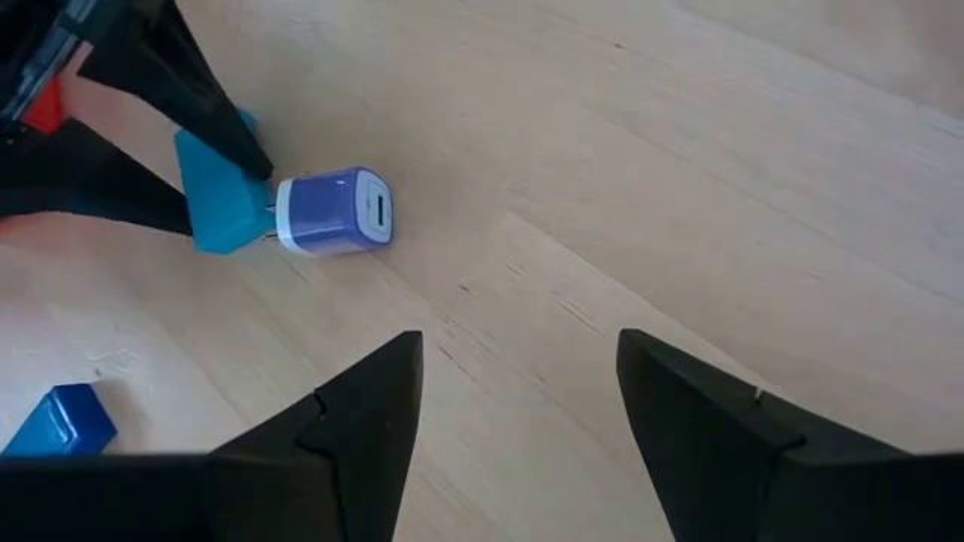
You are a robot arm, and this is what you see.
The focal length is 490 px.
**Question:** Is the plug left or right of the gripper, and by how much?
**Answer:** left by 6.3cm

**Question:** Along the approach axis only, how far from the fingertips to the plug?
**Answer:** roughly 7.9cm

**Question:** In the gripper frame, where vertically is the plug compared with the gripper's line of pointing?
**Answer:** up by 1.2cm

